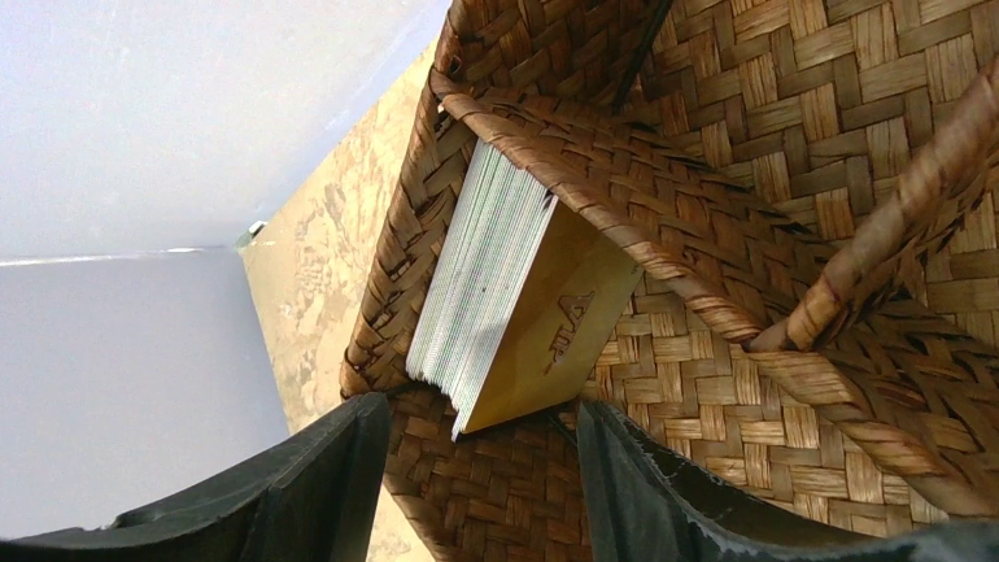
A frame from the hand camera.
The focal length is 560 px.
Q1. How far should you strafe to line up with the handle at <941, 170> (centimetres)? Number only. Use signs: + is left.
A1. -6.2

Q2. If the gripper moves 3 cm in the direction it points, is it still short of the wicker basket at <784, 117>, or not? Return a boolean.
A2. true

Q3. The gripper must shift which way to line up with the wicker basket at <784, 117>, left or right?
A3. right

